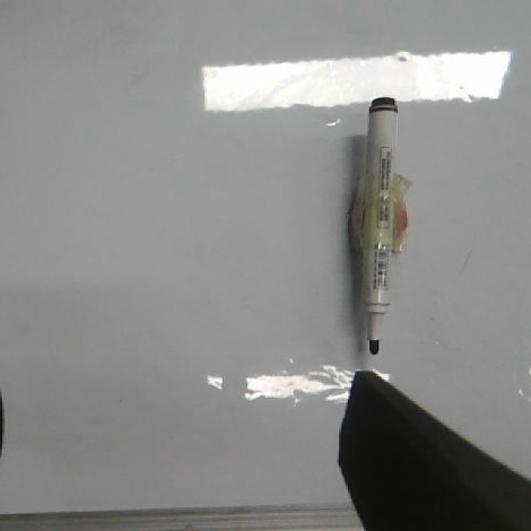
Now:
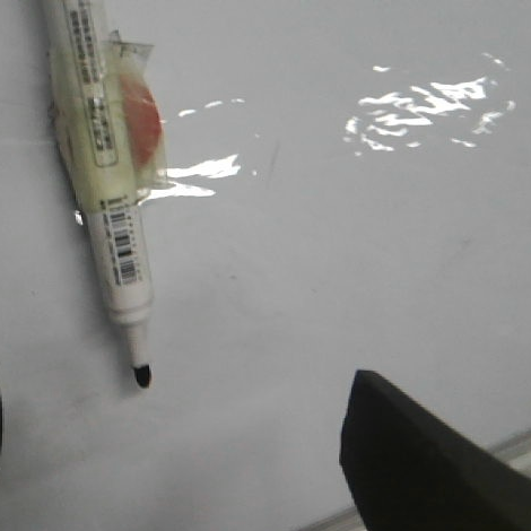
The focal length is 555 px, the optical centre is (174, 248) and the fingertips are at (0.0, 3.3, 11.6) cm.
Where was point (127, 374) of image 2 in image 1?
[361, 349]
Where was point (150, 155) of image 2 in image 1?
[401, 234]
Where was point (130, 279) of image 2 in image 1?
[382, 287]
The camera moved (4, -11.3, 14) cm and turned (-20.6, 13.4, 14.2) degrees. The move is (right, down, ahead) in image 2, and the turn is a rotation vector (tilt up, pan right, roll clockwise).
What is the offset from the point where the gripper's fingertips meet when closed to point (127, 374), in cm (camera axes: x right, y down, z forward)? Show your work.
In image 1: (361, 349)
Lens distortion: small
Corrected for the turn = (361, 349) rotated by (20.6, -13.4, -14.2) degrees = (220, 117)
Shift in y = 117 − 374 = -257 px
Pixels from centre = 117 − 248 = -131 px
Depth = (focal length × move down − pixels from centre × move ahead) / shift = (555 × (-11.3) − (-131) × 14) / (-257) = (-6271.5 − (-1834)) / (-257) = -4437.5 / (-257) = 17.3 cm
Right of the camera = (x − centre x) × depth / focal length = (127 − 174) × 17.3 / 555 = -1.5 cm
Down from the camera = (y − centre y) × depth / focal length = (374 − 248) × 17.3 / 555 = 3.9 cm
From the fingertips = (right, down, depth) − fingertips = (-1.5, 3.9, 17.3) − (0.0, 3.3, 11.6) = (-1.5, 0.6, 5.7) cm
Between the fingers? no
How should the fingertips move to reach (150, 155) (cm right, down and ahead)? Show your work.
In image 1: (401, 234)
Lens distortion: small
Corrected for the turn = (401, 234) rotated by (20.6, -13.4, -14.2) degrees = (238, -10)
Shift in y = -10 − 155 = -165 px
Pixels from centre = -10 − 248 = -258 px
Depth = (focal length × move down − pixels from centre × move ahead) / shift = (555 × (-11.3) − (-258) × 14) / (-165) = (-6271.5 − (-3612)) / (-165) = -2659.5 / (-165) = 16.1 cm
Right of the camera = (x − centre x) × depth / focal length = (150 − 174) × 16.1 / 555 = -0.7 cm
Down from the camera = (y − centre y) × depth / focal length = (155 − 248) × 16.1 / 555 = -2.7 cm
From the fingertips = (right, down, depth) − fingertips = (-0.7, -2.7, 16.1) − (0.0, 3.3, 11.6) = (-0.7, -6.0, 4.5) cm
Between the fingers? no
